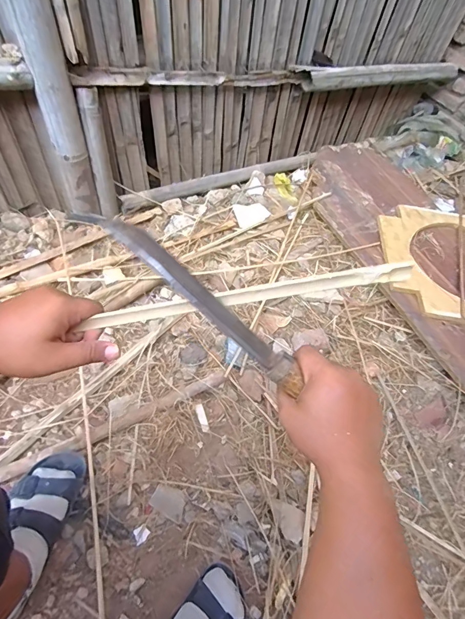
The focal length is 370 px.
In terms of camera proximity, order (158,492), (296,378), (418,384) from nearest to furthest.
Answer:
(296,378), (158,492), (418,384)

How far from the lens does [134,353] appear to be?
85.9 centimetres

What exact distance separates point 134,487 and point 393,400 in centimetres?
61.9

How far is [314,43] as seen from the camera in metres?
1.059

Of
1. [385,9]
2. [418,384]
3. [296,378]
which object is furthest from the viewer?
[385,9]

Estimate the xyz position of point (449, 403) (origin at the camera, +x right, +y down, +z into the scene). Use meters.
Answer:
(0.525, 0.228, 0.885)

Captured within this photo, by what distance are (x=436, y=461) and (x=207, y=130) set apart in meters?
1.062

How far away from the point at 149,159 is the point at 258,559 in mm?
1029

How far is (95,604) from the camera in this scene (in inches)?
24.06

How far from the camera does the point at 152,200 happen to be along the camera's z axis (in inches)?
42.60

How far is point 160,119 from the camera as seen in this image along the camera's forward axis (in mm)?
1000

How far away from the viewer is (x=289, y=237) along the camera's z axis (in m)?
1.128

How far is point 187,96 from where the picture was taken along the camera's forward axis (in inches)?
39.01

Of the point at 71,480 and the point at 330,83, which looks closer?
the point at 71,480

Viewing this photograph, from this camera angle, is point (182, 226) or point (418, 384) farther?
point (182, 226)

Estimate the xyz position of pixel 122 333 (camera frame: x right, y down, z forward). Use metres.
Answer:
(-0.270, 0.060, 0.899)

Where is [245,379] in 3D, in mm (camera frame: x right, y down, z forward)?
(30, 169, 876)

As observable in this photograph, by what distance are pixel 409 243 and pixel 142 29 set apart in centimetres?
90.9

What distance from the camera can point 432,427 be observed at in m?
0.855

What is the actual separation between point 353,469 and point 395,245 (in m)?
0.945

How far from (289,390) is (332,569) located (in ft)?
0.480

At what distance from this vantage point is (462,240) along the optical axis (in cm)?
114.0
